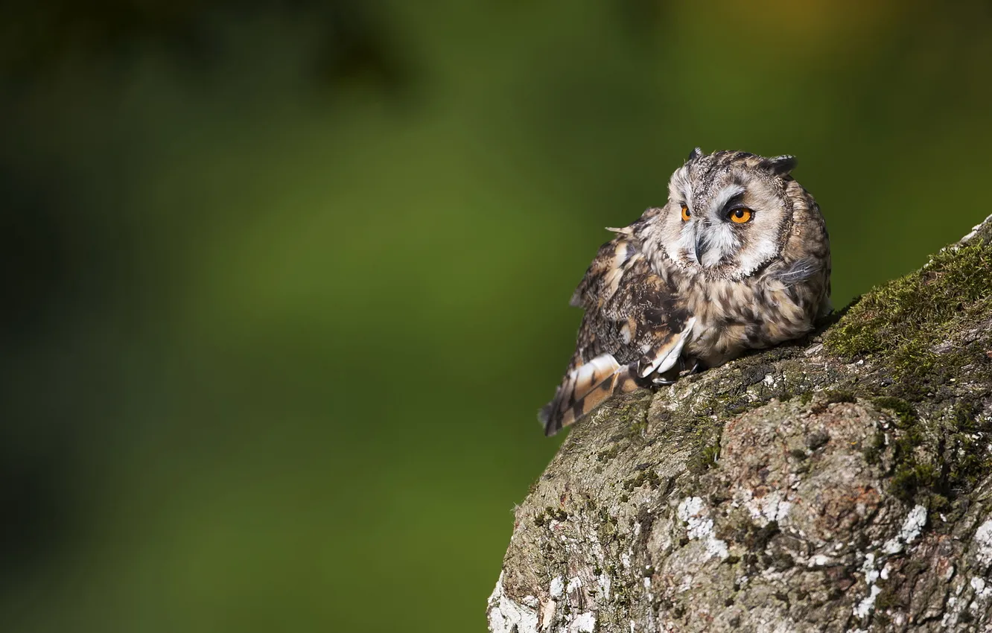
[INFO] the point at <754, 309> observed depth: 880 millimetres.
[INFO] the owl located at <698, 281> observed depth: 904 millimetres.
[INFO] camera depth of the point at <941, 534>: 676 millimetres.
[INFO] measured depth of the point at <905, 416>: 691 millimetres.
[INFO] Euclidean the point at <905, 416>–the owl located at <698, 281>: 246 millimetres.
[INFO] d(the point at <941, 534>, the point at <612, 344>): 360 millimetres.
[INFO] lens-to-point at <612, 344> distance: 981 millimetres.
